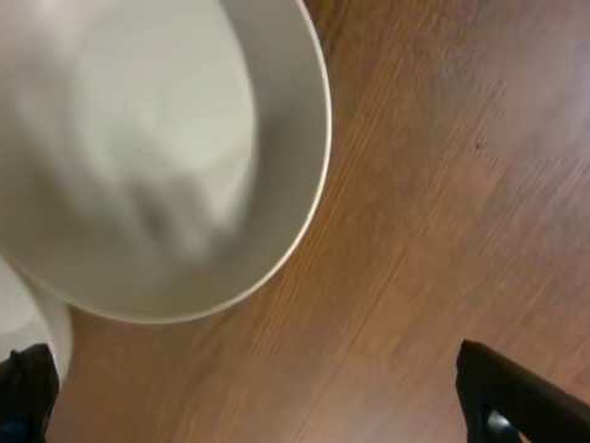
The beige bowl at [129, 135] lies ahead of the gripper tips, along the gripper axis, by 16.5 cm.
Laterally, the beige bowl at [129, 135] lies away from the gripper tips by 7.1 cm to the left.
